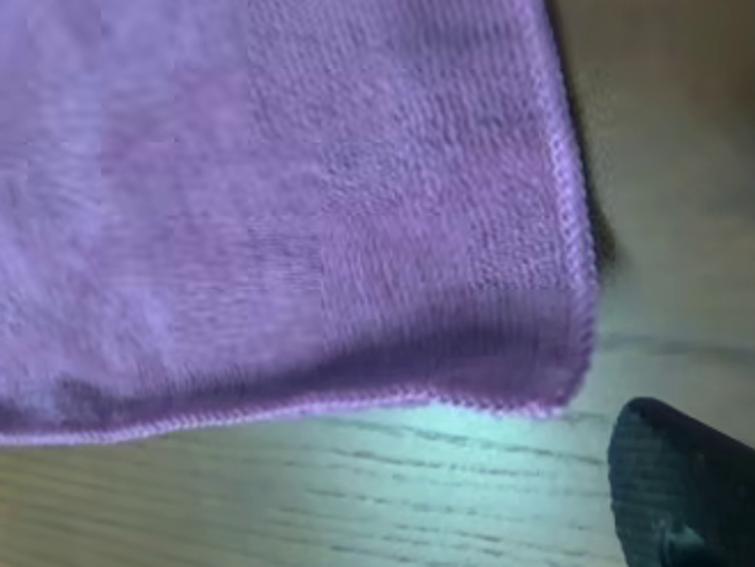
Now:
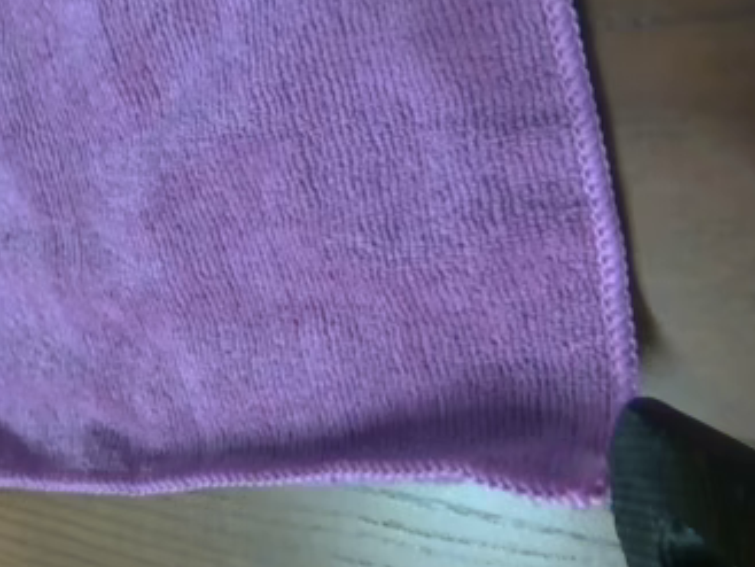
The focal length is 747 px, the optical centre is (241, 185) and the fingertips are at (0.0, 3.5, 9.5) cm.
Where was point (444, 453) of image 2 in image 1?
[408, 376]
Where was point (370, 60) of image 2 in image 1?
out of view
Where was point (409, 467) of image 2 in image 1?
[375, 393]
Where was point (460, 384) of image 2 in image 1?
[423, 309]
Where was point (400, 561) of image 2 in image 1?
[372, 490]
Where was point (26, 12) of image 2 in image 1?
out of view
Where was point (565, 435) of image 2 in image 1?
[527, 350]
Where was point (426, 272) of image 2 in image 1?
[384, 197]
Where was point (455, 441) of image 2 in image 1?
[420, 365]
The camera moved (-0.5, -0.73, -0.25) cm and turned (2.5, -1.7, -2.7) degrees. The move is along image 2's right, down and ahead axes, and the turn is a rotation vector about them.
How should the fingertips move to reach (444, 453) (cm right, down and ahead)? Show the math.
In image 1: (408, 376)
Lens distortion: small
With the camera's turn undone = (408, 376) rotated by (-2.5, 1.7, 2.7) degrees = (424, 421)
Shift in y = 421 - 453 = -32 px
Pixels from centre = 421 - 185 = 236 px
Depth = (focal length × move down - pixels from centre × move ahead) / shift = (747 × (-0.73) - 236 × (-0.25)) / (-32) = (-545.31 - (-59)) / (-32) = -486.31 / (-32) = 15.2 cm
Right of the camera = (x - centre x) × depth / focal length = (444 - 241) × 15.2 / 747 = 4.1 cm
Down from the camera = (y - centre y) × depth / focal length = (453 - 185) × 15.2 / 747 = 5.5 cm
Offset = (right, down, depth) - fingertips = (4.1, 5.5, 15.2) - (0.0, 3.5, 9.5) = (4.1, 2.0, 5.7) cm
Between the fingers? no
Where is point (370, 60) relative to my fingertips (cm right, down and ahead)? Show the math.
In image 1: out of view, so can't triangulate
Depth ≈ 15.7 cm
Right of the camera = (x - centre x) × depth / focal length = (370 - 241) × 15.7 / 747 = 2.7 cm
Down from the camera = (y - centre y) × depth / focal length = (60 - 185) × 15.7 / 747 = -2.6 cm
Offset = (right, down, depth) - fingertips = (2.7, -2.6, 15.7) - (0.0, 3.5, 9.5) = (2.7, -6.1, 6.2) cm
Between the fingers? no
